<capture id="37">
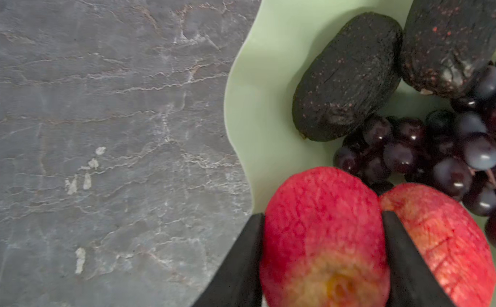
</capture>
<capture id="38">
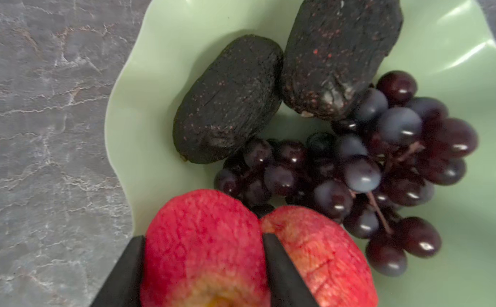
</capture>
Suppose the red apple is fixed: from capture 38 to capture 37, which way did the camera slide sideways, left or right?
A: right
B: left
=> B
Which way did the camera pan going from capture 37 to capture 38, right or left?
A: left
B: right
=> B
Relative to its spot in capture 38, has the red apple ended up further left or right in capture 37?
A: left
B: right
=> B
